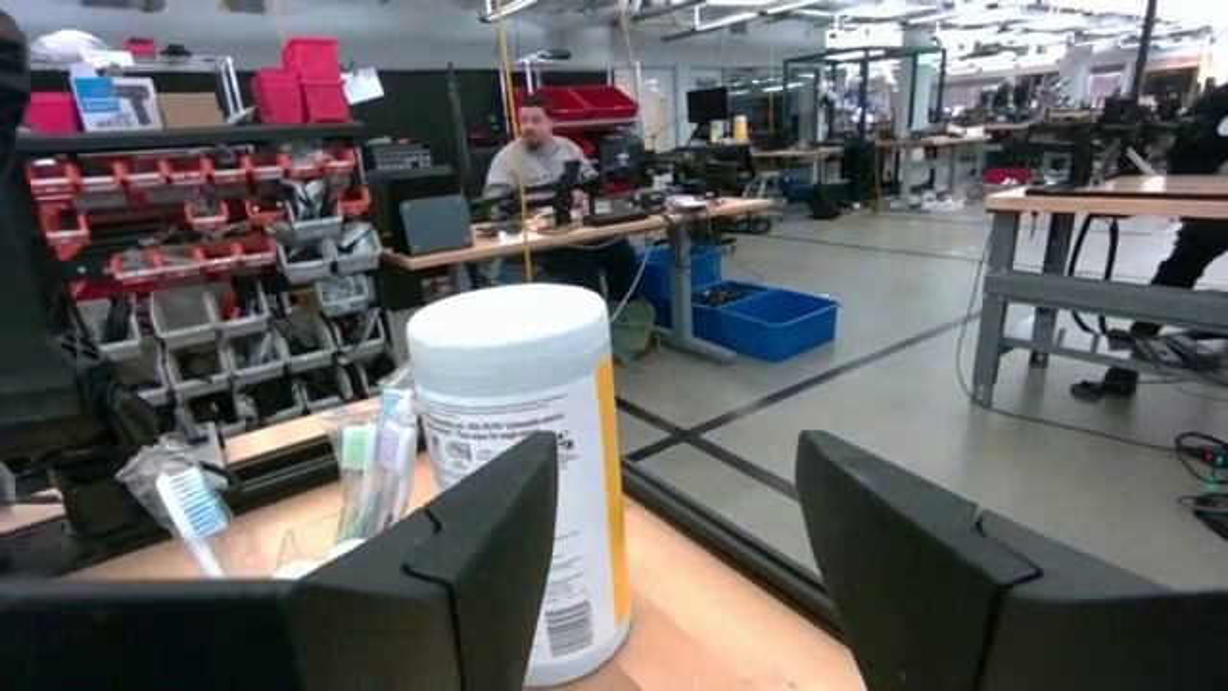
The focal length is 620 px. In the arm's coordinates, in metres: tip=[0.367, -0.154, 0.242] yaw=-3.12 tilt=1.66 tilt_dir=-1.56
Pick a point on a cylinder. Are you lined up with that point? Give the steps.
Cylinder: pixel (580, 492)
Going straight down, the gripper lands: below the picture
Gap right in the picture ≈ -0.040 m
Gap up in the picture ≈ 0.186 m
Picture right, in the arm's axes = (cos(yaw), sin(yaw)) = (cos(-3.12), sin(-3.12)) = (-1.000, -0.022)
Picture up, in the arm's axes = (-sin(yaw), cos(yaw)) = (0.022, -1.000)
Move = gap right * picture right + gap up * picture up = -0.040 * (-1.000, -0.022) + 0.186 * (0.022, -1.000) = (0.044, -0.185) m
Goal = tip + move = (0.367, -0.154) + (0.044, -0.185) = (0.411, -0.339) m
Length of the move = sqrt(0.044^2 + (-0.185)^2) = 0.190 m
Lined up (within 0.02 m)? 0.190 >= 0.02, so no
